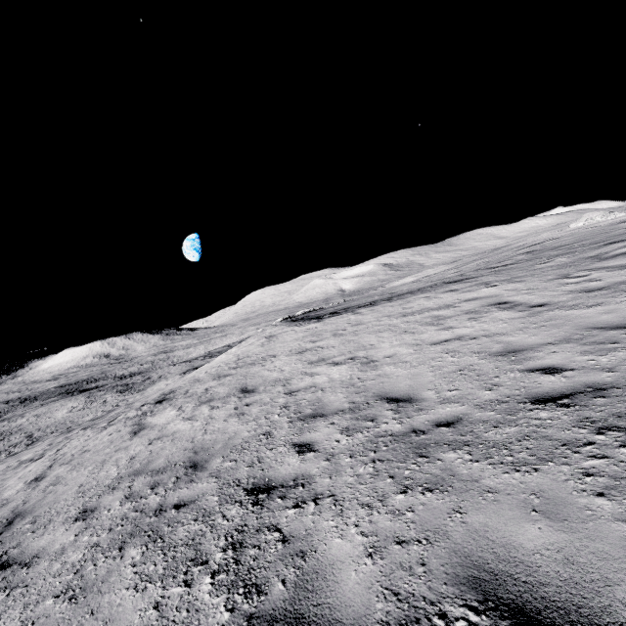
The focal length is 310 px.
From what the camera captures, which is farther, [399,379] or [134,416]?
[134,416]

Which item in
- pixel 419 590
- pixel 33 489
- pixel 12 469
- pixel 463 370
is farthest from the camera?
pixel 12 469

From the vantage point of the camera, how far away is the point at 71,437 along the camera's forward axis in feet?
55.9

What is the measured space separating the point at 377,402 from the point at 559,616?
13.8ft

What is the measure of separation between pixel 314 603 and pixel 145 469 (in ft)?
18.5

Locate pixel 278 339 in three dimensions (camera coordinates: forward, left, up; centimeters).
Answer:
(1741, 193, -150)

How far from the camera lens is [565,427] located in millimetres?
3443

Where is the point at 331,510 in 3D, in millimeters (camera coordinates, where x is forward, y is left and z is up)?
(3477, -201, -2189)

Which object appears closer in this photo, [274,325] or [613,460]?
[613,460]

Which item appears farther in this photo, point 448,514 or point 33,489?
point 33,489

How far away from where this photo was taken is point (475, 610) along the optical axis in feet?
6.54

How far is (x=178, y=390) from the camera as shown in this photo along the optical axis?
1631cm

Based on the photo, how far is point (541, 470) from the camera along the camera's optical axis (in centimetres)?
294

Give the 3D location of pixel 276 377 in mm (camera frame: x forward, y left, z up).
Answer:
(10648, 1248, -2180)

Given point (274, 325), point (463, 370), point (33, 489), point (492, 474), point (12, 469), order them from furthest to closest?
point (274, 325), point (12, 469), point (33, 489), point (463, 370), point (492, 474)

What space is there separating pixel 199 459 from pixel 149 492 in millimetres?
999

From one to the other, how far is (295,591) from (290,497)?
1.39 meters

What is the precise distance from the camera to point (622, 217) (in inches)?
782

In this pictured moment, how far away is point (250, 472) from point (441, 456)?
2988mm

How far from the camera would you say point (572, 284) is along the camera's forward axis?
29.5ft

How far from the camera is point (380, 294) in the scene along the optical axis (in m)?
27.8

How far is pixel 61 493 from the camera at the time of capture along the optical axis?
714 cm

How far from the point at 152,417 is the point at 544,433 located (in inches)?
509
